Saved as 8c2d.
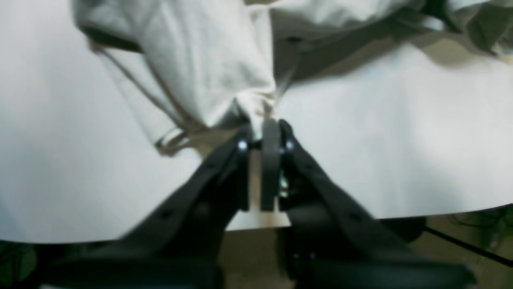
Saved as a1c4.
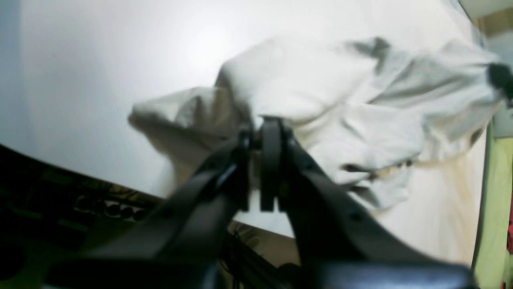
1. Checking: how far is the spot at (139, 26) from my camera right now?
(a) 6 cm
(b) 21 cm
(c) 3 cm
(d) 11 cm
b
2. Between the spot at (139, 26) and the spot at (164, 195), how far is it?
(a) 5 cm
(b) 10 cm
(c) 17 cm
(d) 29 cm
c
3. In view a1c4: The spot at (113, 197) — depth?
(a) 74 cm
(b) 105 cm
a
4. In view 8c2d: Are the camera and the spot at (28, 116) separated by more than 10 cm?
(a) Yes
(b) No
a
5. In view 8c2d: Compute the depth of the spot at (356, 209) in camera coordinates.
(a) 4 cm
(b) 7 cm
b
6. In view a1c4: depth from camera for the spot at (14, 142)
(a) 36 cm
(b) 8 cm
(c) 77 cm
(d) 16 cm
d
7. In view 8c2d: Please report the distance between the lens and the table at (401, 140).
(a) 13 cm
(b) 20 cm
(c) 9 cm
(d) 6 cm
b
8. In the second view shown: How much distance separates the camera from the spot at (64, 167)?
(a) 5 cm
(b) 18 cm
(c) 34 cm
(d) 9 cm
b
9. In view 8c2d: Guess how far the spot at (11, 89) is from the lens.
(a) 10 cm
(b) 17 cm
b
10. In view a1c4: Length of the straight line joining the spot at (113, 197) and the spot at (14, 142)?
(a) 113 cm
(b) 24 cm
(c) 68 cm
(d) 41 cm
c
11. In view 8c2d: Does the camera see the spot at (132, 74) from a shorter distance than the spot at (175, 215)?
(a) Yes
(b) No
b
